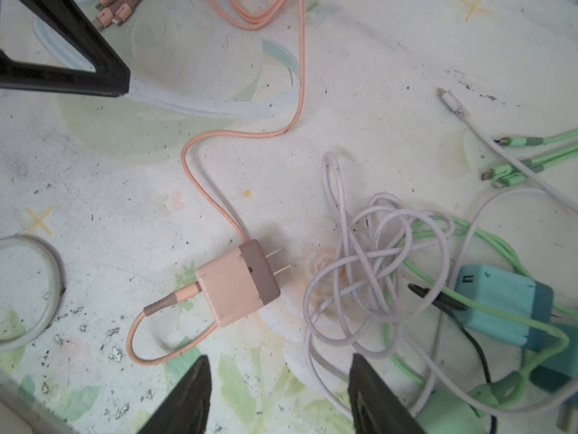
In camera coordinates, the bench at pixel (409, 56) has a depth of 9.1 in.
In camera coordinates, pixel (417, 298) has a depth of 7.2 in.
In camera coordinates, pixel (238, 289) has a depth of 6.1 in.
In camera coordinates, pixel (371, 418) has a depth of 2.7 in.
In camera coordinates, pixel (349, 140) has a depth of 8.4 in.
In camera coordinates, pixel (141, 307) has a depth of 7.1 in.
